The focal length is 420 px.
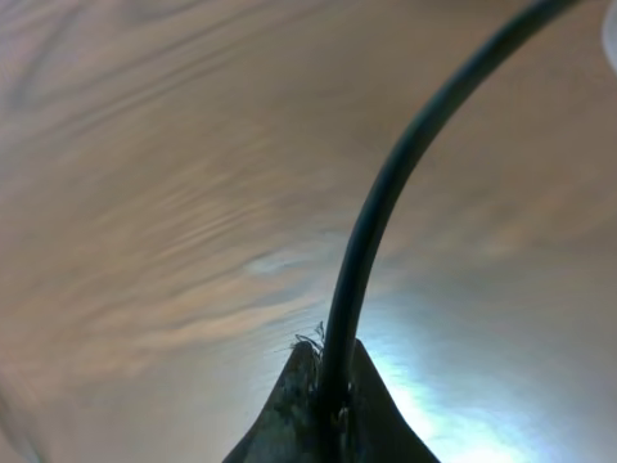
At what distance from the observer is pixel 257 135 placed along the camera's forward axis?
30.1cm

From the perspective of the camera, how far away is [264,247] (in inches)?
12.20

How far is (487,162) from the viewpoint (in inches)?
10.22

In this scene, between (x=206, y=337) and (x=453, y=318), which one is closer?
(x=453, y=318)

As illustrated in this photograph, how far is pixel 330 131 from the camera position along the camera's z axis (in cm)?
28.5

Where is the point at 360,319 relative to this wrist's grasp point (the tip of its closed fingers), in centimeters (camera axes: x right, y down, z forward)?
(3.4, 2.8, 19.9)

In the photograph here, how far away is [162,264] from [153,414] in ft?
0.434

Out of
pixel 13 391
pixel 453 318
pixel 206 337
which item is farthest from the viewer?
pixel 13 391

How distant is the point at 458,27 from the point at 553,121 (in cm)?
8.2

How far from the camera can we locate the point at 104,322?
360mm

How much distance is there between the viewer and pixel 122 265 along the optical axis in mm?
348

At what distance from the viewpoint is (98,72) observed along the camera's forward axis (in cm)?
33.2

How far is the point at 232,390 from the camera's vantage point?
33.3 cm

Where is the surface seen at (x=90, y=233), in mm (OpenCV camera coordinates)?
(-182, 2, 353)

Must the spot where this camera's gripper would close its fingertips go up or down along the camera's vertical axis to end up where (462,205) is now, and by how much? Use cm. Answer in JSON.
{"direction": "up", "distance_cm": 5.2}

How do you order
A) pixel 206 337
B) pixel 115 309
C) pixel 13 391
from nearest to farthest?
pixel 206 337, pixel 115 309, pixel 13 391

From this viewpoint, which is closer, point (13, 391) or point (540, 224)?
point (540, 224)

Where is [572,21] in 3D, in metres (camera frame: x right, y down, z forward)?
(0.155, -0.123, 0.237)

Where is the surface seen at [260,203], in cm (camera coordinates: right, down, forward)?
(-3.5, -2.0, 30.6)

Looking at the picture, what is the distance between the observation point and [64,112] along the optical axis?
1.133 ft

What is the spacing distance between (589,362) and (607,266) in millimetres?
62

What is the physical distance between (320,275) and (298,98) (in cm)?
12.5

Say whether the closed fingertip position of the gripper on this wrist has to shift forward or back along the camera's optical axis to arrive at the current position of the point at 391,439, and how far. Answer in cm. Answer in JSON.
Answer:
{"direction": "back", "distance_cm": 3.8}

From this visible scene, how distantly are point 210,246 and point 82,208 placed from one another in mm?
120

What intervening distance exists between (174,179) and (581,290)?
0.293 metres

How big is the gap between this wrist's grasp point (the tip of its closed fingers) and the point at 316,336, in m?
0.216

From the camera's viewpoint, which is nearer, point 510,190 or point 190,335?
point 510,190
